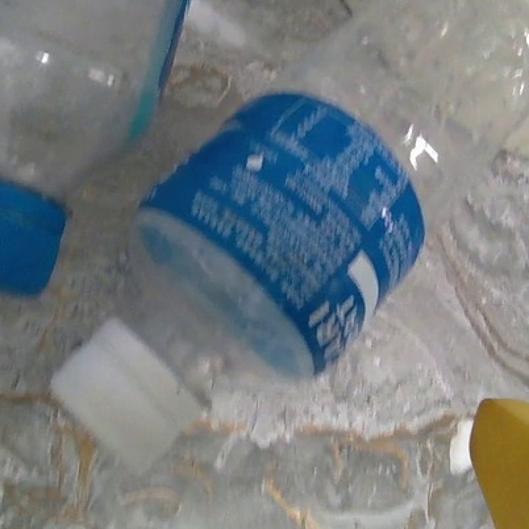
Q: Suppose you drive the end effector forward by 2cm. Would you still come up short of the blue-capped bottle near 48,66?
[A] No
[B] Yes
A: B
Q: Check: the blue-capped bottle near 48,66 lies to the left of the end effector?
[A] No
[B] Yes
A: B
